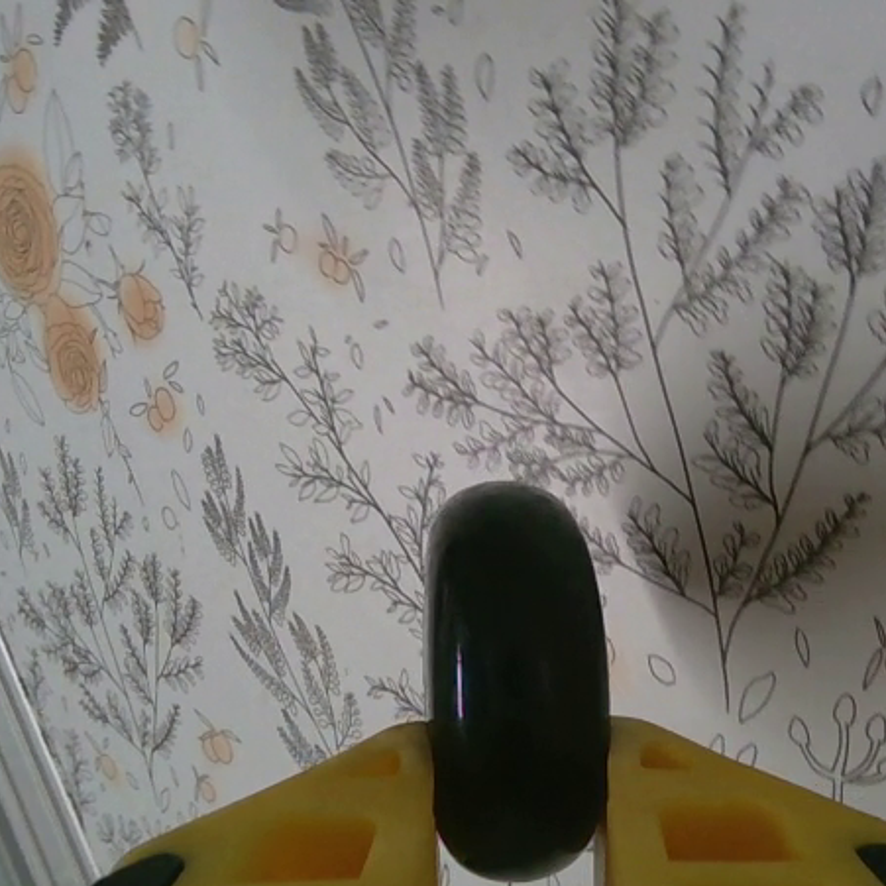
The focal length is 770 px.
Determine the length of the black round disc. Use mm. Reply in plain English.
It measures roughly 45 mm.
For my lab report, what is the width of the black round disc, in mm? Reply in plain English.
Somewhere near 20 mm.
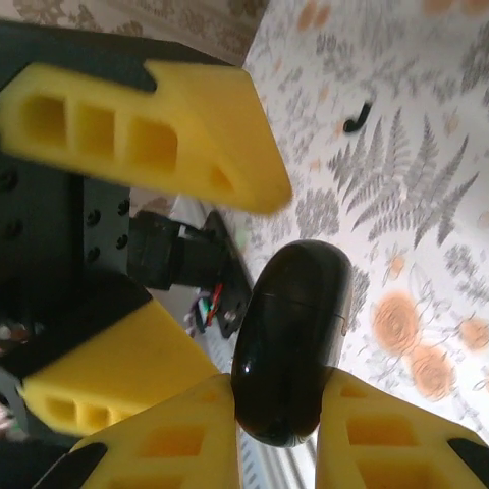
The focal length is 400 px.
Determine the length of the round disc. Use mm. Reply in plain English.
It measures roughly 45 mm.
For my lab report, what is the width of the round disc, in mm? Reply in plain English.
Somewhere near 21 mm.
